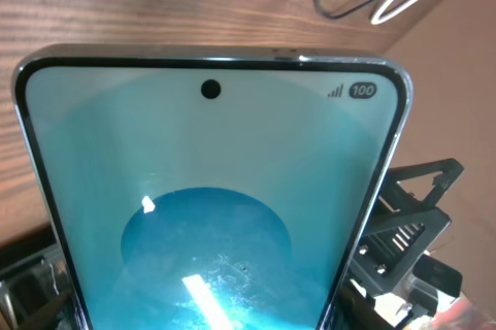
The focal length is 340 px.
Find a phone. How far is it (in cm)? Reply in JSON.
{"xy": [210, 150], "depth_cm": 6.4}
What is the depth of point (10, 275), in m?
0.285
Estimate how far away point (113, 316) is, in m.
0.090
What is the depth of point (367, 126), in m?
0.061
